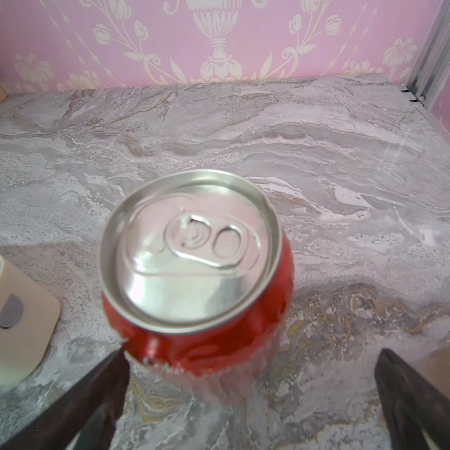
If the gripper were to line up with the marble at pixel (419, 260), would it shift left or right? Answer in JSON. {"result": "right"}
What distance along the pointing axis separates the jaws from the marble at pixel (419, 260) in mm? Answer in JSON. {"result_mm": 105}
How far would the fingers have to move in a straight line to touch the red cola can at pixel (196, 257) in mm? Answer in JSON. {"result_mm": 52}
